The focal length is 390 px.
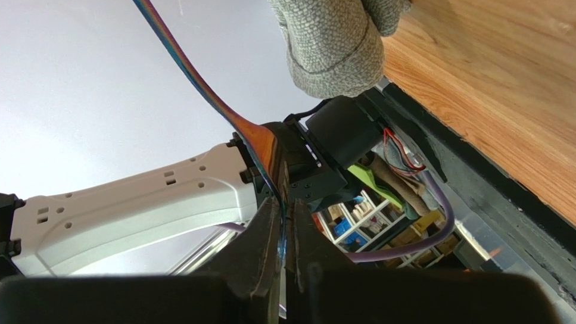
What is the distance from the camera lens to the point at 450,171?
0.284 m

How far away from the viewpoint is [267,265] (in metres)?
0.084

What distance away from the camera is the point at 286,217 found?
12.2cm

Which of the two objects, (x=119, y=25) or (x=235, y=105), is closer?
(x=119, y=25)

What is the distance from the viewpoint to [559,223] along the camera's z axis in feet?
0.587

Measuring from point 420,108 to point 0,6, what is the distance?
544 mm

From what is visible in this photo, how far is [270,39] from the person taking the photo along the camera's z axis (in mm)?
631

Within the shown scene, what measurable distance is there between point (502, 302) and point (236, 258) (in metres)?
0.063

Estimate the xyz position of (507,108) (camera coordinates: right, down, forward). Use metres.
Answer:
(0.064, -0.016, 0.112)

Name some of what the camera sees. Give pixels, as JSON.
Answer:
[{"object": "cloth", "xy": [326, 19]}, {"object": "silvery fork", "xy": [183, 60]}]

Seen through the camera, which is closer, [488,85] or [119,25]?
[488,85]

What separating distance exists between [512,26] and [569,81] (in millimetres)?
15

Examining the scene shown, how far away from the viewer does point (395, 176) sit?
2.662 feet

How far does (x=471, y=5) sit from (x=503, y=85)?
28 millimetres

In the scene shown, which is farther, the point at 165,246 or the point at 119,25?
the point at 165,246

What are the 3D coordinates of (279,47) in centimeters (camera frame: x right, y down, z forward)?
(-1.5, -19.2, 64.4)

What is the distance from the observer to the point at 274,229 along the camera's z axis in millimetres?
110

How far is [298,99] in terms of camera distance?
0.715 meters
